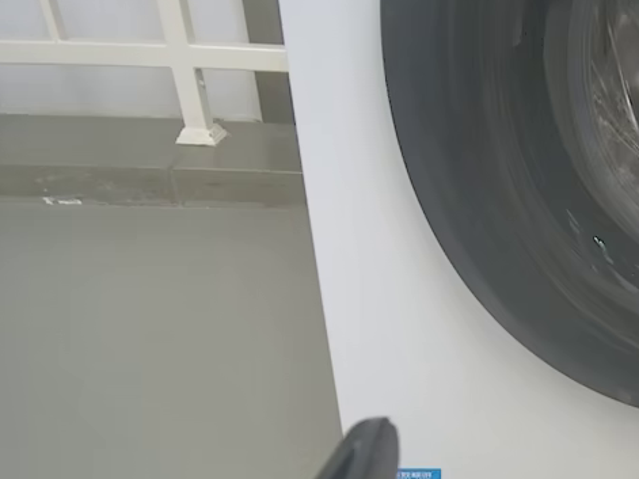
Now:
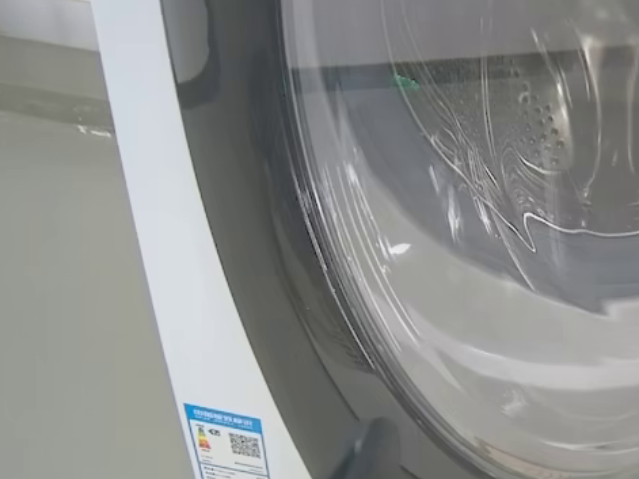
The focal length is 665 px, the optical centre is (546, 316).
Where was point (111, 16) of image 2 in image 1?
[307, 78]
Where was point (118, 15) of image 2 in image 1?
[316, 75]
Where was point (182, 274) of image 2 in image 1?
[368, 338]
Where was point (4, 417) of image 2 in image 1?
out of view
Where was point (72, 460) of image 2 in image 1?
out of view
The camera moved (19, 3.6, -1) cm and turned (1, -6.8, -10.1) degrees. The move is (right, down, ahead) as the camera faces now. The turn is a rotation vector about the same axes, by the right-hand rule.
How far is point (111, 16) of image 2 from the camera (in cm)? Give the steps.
Match in image 1: (307, 78)
Lens distortion: too large to triangulate
Depth by eye ≈ 37.5 cm
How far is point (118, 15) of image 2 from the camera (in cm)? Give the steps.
Match in image 1: (316, 75)
Lens distortion: too large to triangulate
Depth by eye ≈ 37.3 cm
